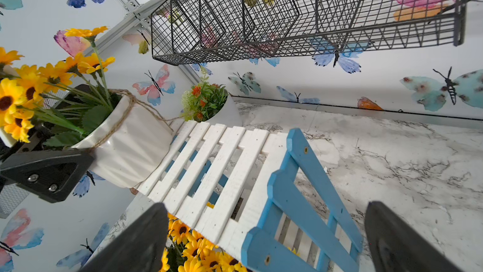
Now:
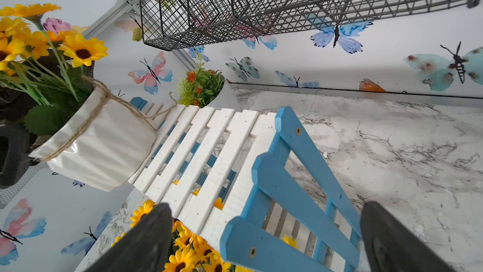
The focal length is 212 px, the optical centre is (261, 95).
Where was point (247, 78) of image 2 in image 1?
[248, 92]
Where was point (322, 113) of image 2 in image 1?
[322, 128]
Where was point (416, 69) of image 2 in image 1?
[411, 90]
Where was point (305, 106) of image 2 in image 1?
[305, 122]
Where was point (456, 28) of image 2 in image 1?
[447, 54]
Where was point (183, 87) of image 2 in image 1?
[187, 100]
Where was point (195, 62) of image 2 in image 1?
[199, 76]
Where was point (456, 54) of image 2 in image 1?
[448, 77]
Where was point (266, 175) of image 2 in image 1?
[280, 191]
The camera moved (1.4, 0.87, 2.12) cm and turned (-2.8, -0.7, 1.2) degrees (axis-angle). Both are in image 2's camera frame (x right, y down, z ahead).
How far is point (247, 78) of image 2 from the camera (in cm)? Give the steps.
Match in image 1: (248, 92)
Lens distortion: small
With the camera's turn undone = (248, 92) rotated by (2.8, 0.7, -1.2) degrees = (250, 82)
Disparity in y = 82 - 78 = 4 px, too small to triangulate
Depth by eye ≈ 74.7 cm
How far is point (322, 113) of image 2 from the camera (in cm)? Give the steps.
Match in image 1: (322, 128)
Lens distortion: small
With the camera's turn undone = (322, 128) rotated by (2.8, 0.7, -1.2) degrees = (325, 116)
Disparity in x = 325 - 322 = 3 px, too small to triangulate
Depth by eye ≈ 51.0 cm
